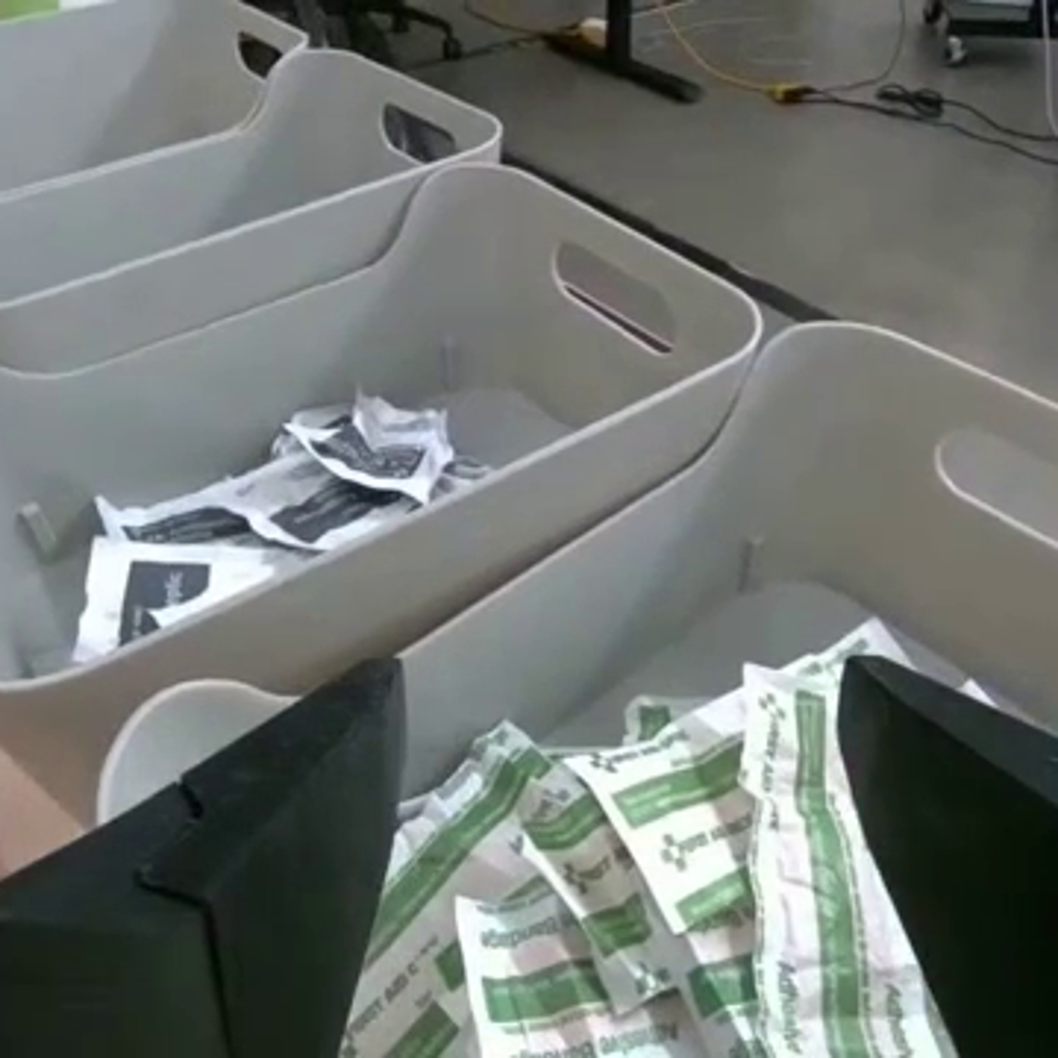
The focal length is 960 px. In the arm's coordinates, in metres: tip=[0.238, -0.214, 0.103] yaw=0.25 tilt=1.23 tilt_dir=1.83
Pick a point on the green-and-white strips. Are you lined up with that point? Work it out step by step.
Green-and-white strips: pixel (677, 839)
Going straight down, the gripper lands at: (631, 953)
Offset right in the image ≈ 0.009 m
Offset up in the image ≈ 0.018 m
Image right, in the arm's axes = (cos(yaw), sin(yaw)) = (cos(0.25), sin(0.25)) = (0.969, 0.247)
Image up, in the arm's axes = (-sin(yaw), cos(yaw)) = (-0.247, 0.969)
Move = offset right · image right + offset up · image up = 0.009 · (0.969, 0.247) + 0.018 · (-0.247, 0.969) = (0.004, 0.020) m
New position = tip + move = (0.238, -0.214) + (0.004, 0.020) = (0.242, -0.194) m
Distance to move = √(0.004² + 0.020²) = 0.02040 m
Lined up (within 0.02 m)? 0.02040 ≥ 0.02, so no
